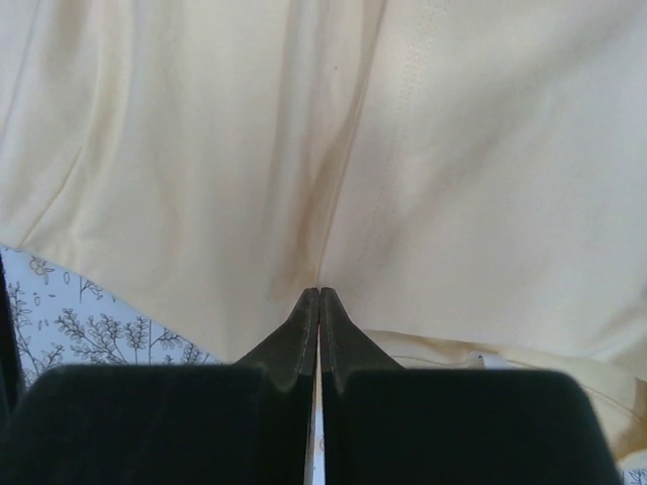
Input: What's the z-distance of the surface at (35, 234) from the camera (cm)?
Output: The camera is 18.8 cm from the surface at (35, 234).
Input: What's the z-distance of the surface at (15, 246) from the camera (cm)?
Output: The camera is 18.6 cm from the surface at (15, 246).
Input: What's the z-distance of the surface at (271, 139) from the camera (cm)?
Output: The camera is 18.0 cm from the surface at (271, 139).
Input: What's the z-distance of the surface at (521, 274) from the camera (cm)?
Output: The camera is 17.6 cm from the surface at (521, 274).
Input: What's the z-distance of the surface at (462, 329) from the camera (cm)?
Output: The camera is 18.3 cm from the surface at (462, 329).
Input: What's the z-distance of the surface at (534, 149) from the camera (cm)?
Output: The camera is 16.6 cm from the surface at (534, 149).
